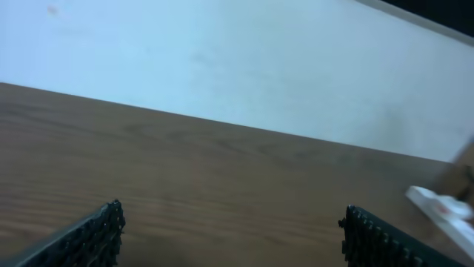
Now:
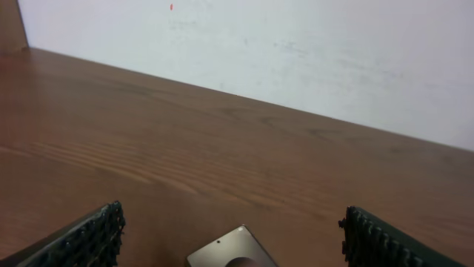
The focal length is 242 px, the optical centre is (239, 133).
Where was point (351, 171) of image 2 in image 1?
[256, 182]
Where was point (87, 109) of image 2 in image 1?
out of view
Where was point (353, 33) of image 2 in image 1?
[255, 45]
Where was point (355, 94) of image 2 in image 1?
[263, 103]
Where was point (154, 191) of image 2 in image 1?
[9, 248]
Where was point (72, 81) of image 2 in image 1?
out of view
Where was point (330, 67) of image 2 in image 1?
[237, 77]
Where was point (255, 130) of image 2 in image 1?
[159, 147]
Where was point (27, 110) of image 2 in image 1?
out of view
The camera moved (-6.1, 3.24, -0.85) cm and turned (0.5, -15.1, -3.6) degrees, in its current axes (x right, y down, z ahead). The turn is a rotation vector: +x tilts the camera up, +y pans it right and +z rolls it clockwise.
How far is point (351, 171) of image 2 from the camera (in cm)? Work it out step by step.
In image 1: (256, 182)
Lens distortion: small
Corrected for the turn = (256, 182) rotated by (-0.5, 15.1, 3.6) degrees = (319, 190)
Parallax in x = 319 - 351 = -32 px
Pixels from centre = 319 - 239 = 80 px
Depth = (focal length * move right - pixels from centre * move ahead) / parallax = (242 * (-6.1) - 80 * (-0.85)) / (-32) = (-1476.2 - (-68)) / (-32) = -1408.2 / (-32) = 44.0 cm
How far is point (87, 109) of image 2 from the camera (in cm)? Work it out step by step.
In image 1: out of view, so can't triangulate
Depth by eye ≈ 42.0 cm
